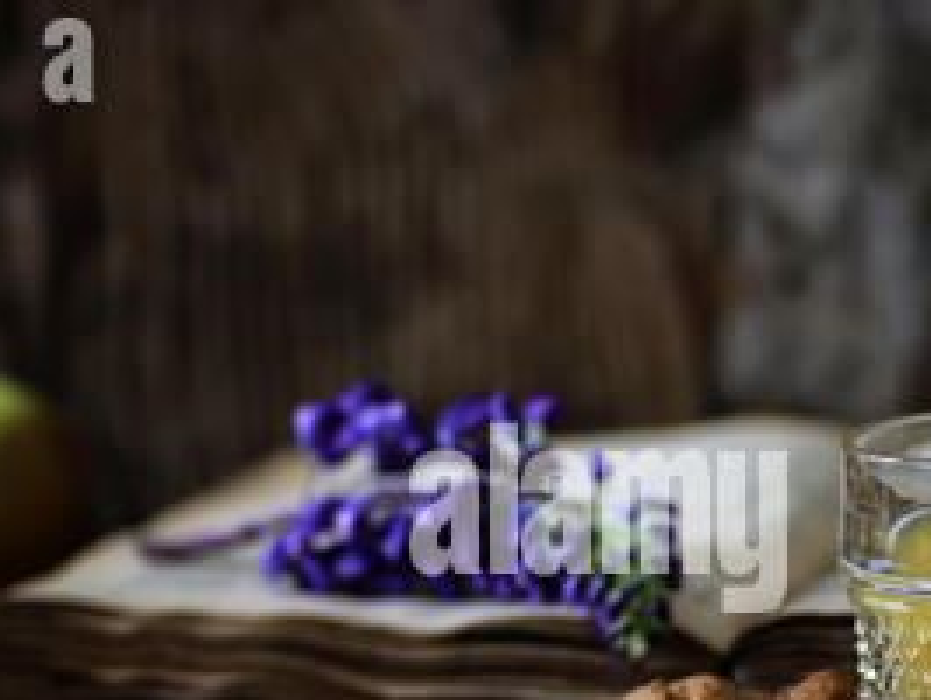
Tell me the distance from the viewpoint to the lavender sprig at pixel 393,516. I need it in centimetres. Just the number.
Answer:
68.7
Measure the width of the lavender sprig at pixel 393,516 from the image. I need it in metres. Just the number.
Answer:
0.043
